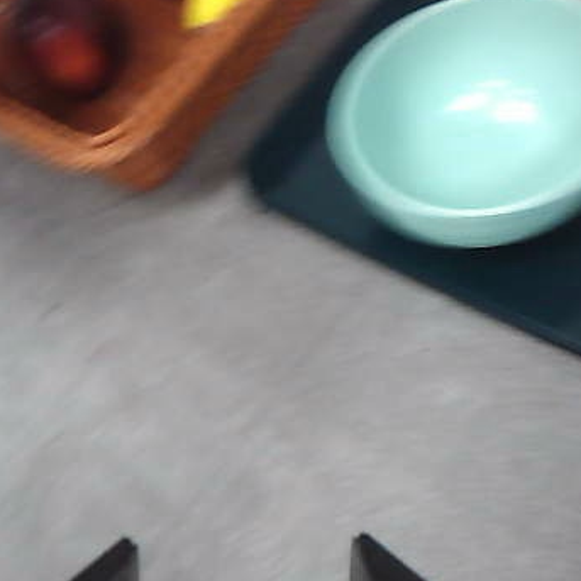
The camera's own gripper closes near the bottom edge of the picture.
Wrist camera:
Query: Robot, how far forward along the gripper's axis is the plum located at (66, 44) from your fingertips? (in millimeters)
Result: 361
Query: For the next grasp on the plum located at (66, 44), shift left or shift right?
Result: left
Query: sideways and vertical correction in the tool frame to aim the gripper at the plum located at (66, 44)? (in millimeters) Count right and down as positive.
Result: [-97, -91]
